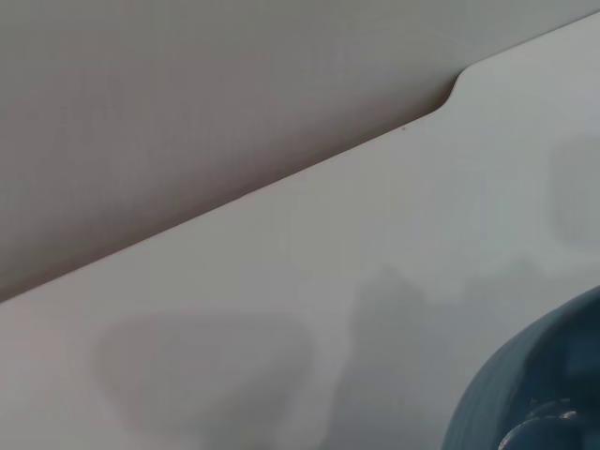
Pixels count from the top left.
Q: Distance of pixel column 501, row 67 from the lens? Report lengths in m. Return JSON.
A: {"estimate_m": 0.43}
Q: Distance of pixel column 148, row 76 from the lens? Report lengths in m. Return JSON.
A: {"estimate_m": 0.27}
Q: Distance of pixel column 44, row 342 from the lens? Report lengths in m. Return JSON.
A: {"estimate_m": 0.28}
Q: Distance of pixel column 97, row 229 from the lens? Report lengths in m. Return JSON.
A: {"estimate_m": 0.33}
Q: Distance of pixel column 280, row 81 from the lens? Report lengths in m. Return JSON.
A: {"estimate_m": 0.32}
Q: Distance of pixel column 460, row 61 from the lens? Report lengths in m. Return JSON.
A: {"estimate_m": 0.42}
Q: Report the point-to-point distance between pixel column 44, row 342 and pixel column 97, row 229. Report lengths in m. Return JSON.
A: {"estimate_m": 0.07}
